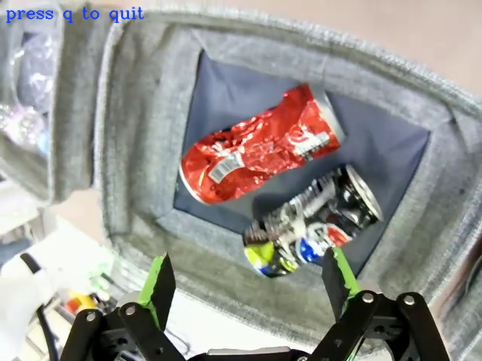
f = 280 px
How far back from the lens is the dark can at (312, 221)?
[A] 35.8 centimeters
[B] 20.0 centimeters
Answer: B
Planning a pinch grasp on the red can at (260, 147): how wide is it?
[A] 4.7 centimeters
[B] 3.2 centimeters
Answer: A
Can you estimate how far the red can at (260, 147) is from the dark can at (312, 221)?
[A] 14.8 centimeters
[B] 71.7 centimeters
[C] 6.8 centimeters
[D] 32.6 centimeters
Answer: C
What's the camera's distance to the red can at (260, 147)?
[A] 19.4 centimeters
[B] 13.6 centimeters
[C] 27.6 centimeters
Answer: A
